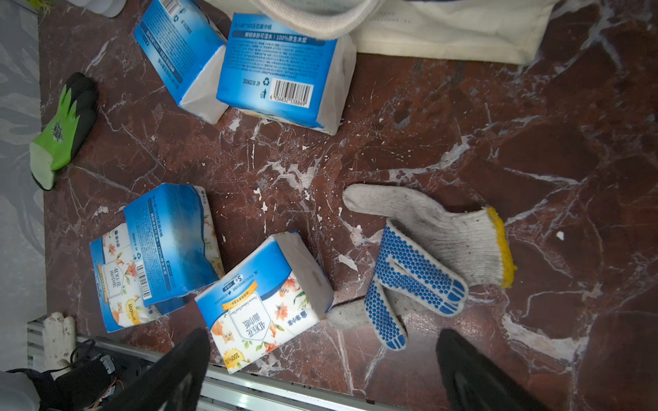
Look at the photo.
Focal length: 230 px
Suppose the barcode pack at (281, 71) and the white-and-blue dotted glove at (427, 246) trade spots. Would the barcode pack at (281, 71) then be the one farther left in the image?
no
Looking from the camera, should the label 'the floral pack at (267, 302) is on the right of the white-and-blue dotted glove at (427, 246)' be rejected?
yes
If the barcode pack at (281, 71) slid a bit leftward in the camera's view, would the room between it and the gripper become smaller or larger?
larger
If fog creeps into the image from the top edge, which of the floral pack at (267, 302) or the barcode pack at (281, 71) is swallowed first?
the barcode pack
